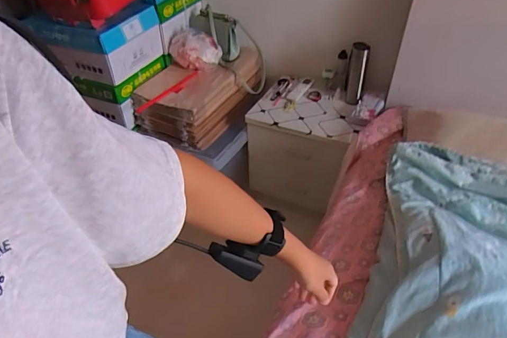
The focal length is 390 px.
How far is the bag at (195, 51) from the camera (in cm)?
168.1
